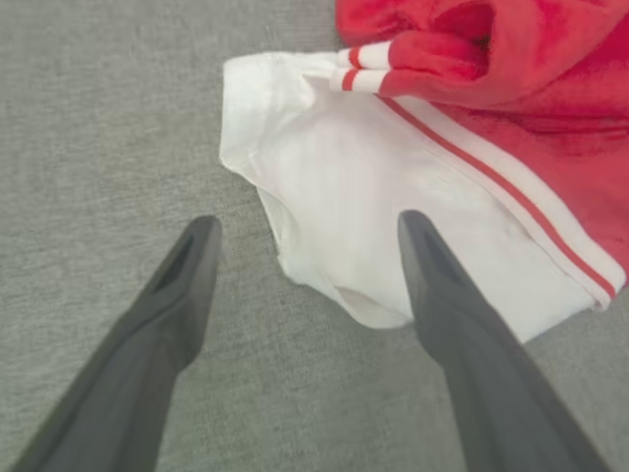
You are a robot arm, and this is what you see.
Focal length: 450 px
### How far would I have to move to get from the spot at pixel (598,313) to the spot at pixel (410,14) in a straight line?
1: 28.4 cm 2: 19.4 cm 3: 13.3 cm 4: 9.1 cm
3

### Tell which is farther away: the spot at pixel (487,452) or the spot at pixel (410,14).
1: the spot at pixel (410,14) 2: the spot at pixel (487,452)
1

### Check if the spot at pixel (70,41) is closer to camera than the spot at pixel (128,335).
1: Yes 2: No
2

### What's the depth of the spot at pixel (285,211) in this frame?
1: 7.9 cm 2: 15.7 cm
2

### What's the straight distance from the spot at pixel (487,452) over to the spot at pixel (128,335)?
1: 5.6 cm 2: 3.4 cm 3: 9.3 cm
1

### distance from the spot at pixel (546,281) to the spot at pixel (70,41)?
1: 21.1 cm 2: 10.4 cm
1

